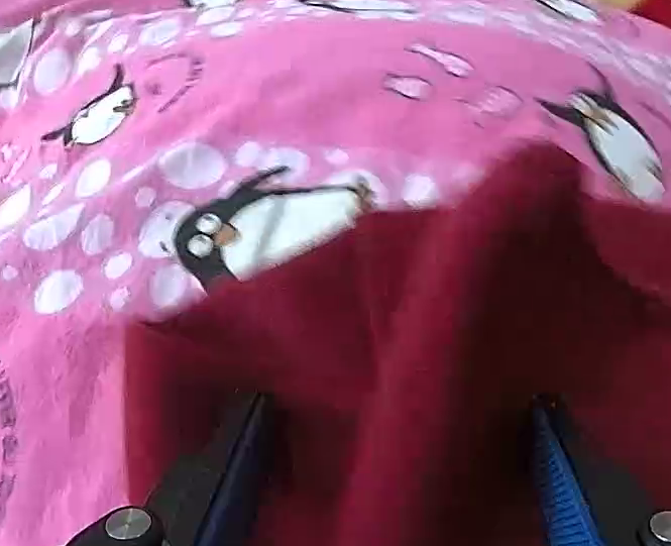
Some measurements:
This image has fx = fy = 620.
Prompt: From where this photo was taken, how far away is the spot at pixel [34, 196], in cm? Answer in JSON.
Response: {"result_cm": 18}

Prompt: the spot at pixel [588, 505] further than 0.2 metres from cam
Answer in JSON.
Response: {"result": false}

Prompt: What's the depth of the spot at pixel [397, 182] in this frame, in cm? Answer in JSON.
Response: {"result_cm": 17}

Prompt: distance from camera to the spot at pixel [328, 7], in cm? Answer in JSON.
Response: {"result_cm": 24}

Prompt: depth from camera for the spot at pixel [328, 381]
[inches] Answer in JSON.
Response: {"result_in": 5}

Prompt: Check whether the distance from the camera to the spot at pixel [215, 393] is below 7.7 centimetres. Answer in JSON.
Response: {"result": false}

